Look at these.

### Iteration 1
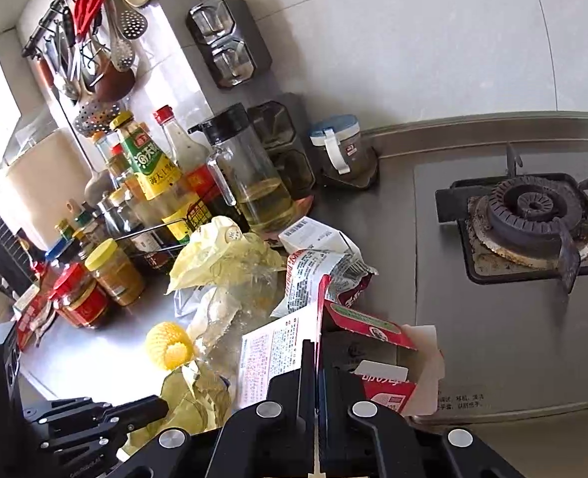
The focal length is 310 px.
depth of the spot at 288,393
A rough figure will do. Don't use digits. nine centimetres
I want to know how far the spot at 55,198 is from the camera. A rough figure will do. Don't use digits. sixty-one centimetres
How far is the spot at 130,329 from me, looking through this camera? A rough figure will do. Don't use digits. forty-three centimetres

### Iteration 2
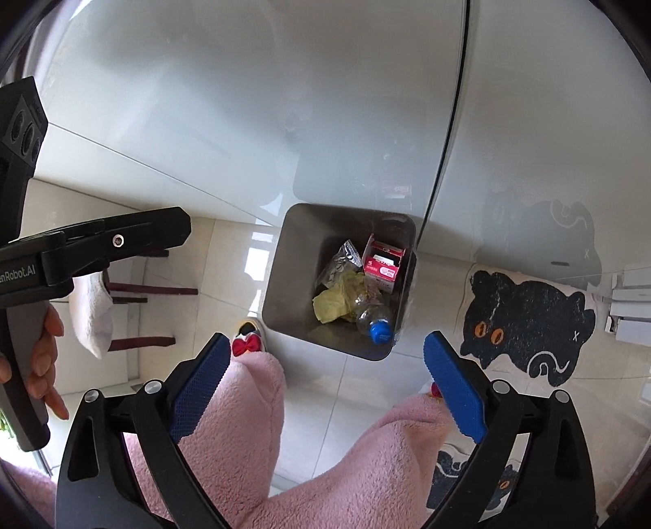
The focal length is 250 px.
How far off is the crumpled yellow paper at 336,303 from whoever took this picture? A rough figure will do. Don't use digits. forty-six centimetres
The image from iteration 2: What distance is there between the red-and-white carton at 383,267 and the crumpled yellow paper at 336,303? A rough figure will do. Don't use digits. eleven centimetres
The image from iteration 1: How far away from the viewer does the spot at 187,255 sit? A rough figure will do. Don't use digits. thirty-four centimetres
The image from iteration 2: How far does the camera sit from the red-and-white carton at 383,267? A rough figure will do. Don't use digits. forty-two centimetres
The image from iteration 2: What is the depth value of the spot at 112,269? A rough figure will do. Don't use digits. eighty-three centimetres
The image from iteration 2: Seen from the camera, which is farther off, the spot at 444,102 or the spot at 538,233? the spot at 538,233
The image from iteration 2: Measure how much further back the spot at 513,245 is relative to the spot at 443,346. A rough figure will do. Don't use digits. twenty-three centimetres
